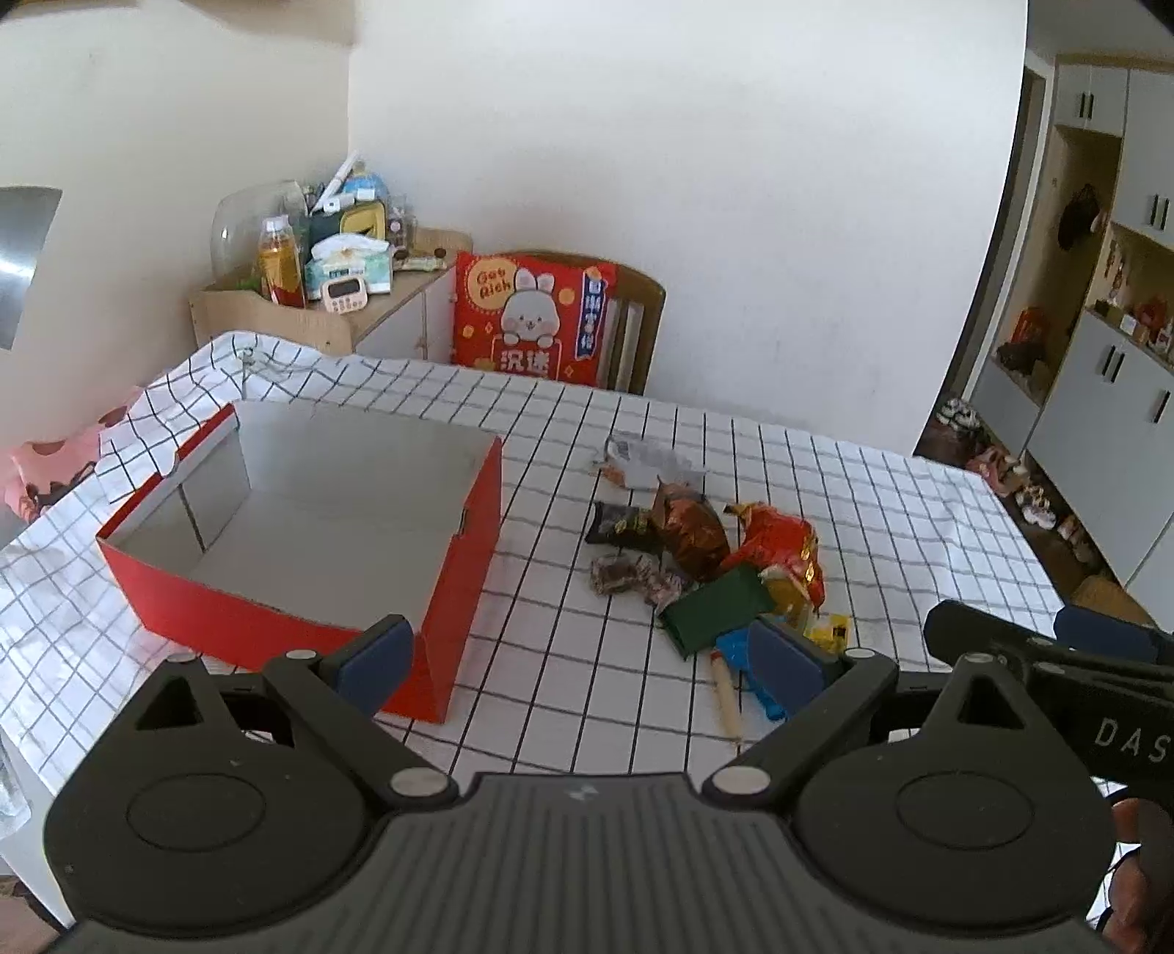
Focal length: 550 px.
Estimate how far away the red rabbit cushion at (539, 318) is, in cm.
125.3
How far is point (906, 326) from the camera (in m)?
1.201
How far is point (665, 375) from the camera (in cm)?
139.0
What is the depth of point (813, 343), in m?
1.277
